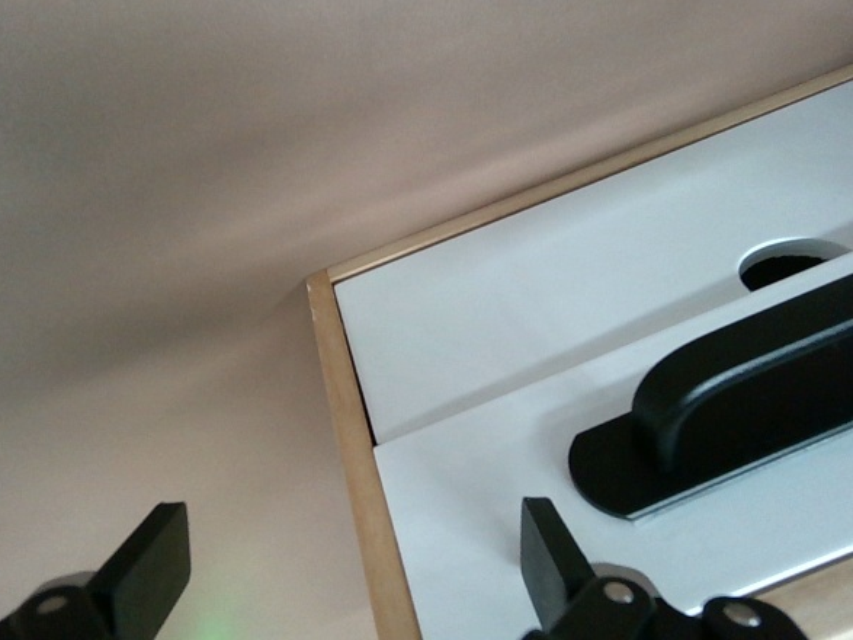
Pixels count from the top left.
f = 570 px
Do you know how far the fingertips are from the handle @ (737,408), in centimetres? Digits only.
11.3
